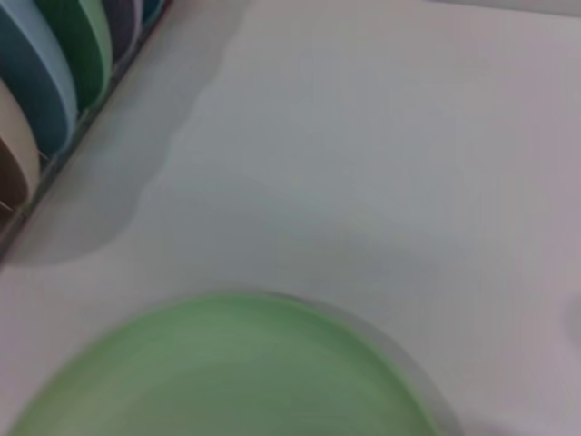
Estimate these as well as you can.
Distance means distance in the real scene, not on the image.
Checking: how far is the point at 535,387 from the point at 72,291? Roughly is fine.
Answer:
Approximately 229 mm.
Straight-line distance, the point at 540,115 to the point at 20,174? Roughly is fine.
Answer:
That's roughly 262 mm.
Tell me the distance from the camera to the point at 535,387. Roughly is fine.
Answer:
223 mm, roughly.
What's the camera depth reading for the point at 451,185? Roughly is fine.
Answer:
277 mm, roughly.
